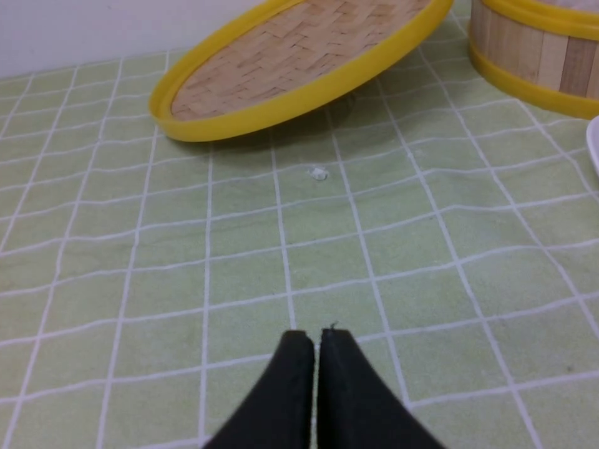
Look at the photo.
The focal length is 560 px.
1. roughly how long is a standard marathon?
about 42.2 km
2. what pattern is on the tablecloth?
grid of pale lines on green
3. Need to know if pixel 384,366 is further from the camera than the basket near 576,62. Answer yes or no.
no
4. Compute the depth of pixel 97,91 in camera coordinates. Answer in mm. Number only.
564
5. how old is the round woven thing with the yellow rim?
Can't tell its age from a photo.
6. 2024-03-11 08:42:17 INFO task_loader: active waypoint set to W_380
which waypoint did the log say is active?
W_380
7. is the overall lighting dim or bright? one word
Dim
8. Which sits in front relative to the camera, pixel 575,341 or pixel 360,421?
pixel 360,421
